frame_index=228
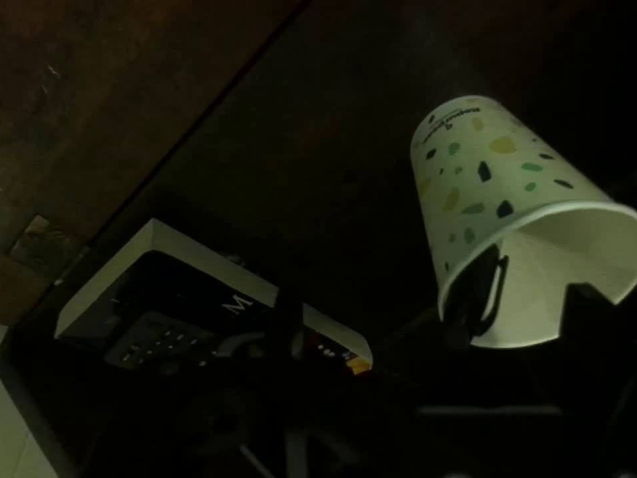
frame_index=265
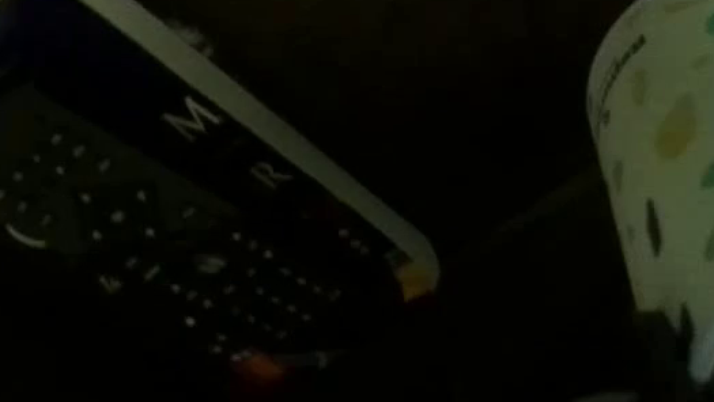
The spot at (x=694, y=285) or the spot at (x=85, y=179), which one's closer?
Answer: the spot at (x=694, y=285)
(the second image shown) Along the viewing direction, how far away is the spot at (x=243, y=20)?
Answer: ~36.1 cm
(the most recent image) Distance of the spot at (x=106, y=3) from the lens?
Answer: ~33.4 cm
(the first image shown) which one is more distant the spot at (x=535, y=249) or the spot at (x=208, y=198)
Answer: the spot at (x=208, y=198)
